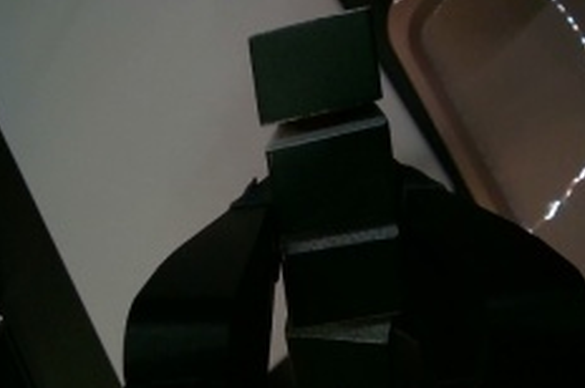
- depth check: the white cutting board vs the pink tray, which is farther
Options: the pink tray | the white cutting board
- the white cutting board
- Along its longest axis, how long is the dark sushi roll?
Options: 1.4 inches | 2.3 inches | 0.5 inches | 0.8 inches
- 1.4 inches
- how far away is the dark sushi roll from the camera in this shot
Options: 4.4 inches | 7.5 inches
- 4.4 inches
